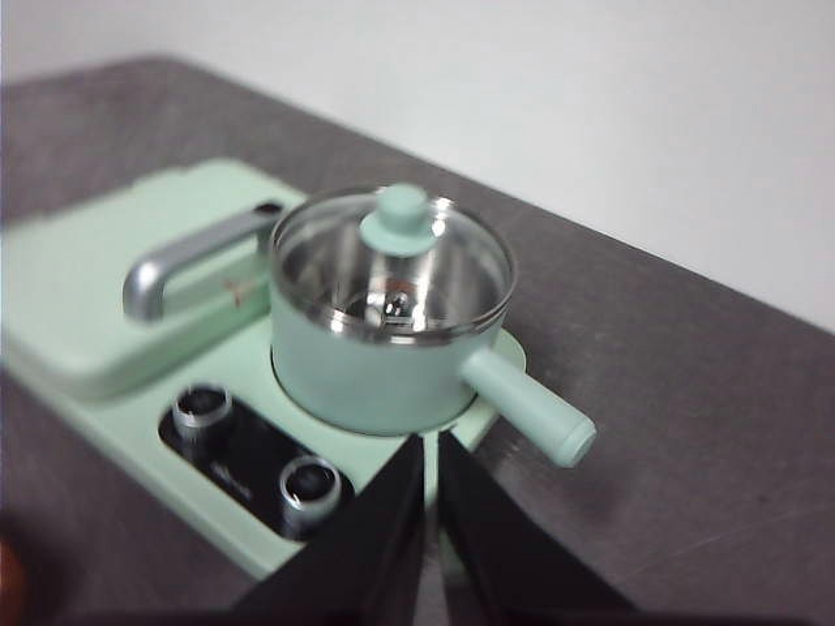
Question: In this picture, how far from the camera is the lid at pixel <384, 264> (meters)? Digits only.
Answer: 0.377

